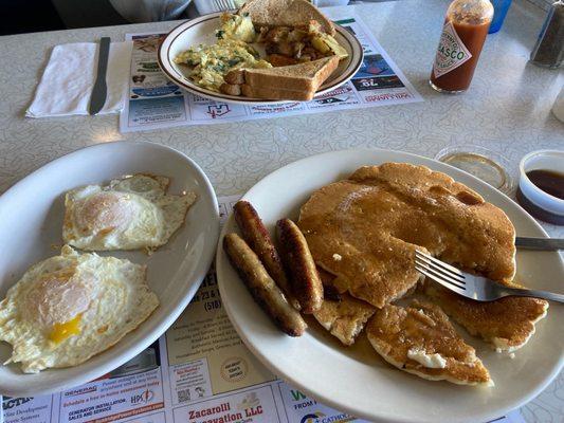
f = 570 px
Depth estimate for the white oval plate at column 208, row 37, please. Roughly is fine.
Maybe 29 in.
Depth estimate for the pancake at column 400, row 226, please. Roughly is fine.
Maybe 18 in.
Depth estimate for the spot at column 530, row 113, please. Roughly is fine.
Maybe 26 in.
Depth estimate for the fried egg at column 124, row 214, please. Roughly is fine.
Maybe 19 in.
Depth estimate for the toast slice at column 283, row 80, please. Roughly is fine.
Maybe 24 in.
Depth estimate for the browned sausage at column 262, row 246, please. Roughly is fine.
Maybe 17 in.
